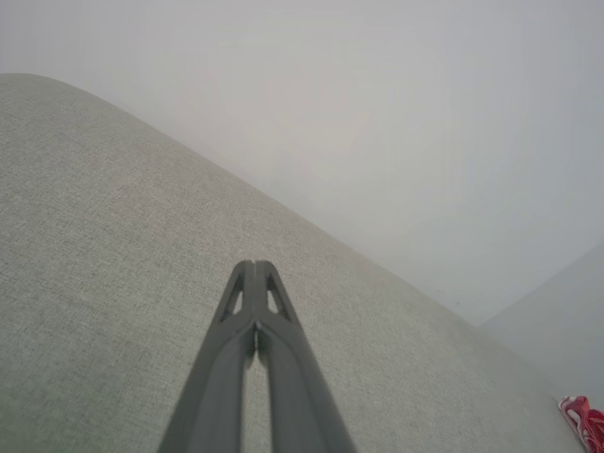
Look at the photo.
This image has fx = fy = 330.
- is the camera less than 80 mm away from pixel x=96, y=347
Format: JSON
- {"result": false}
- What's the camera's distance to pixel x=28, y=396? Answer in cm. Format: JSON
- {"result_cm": 14.1}
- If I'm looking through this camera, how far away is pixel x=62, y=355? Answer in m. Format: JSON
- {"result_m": 0.160}
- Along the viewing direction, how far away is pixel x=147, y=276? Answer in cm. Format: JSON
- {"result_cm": 22.0}
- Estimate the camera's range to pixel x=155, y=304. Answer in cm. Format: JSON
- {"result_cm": 20.8}
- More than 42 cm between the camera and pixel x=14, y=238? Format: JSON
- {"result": false}
